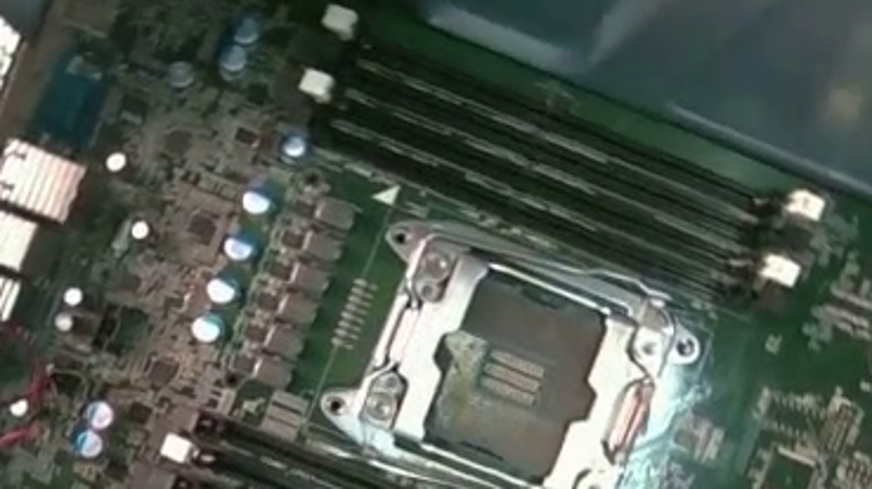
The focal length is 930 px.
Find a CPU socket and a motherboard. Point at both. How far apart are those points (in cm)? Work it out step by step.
CPU socket: at (516, 372), depth ≈ 28.6 cm
Motherboard: at (464, 376), depth ≈ 28.6 cm
Offset in the image plane ≈ 1.6 cm
Depth offset = 28.6 − 28.6 = 0.0 cm
Distance = √(offset in the image plane² + depth offset²) = √(1.6² + 0.0²) = 1.6 cm
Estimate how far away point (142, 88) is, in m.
0.290
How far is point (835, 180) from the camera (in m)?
0.282
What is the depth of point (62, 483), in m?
0.291
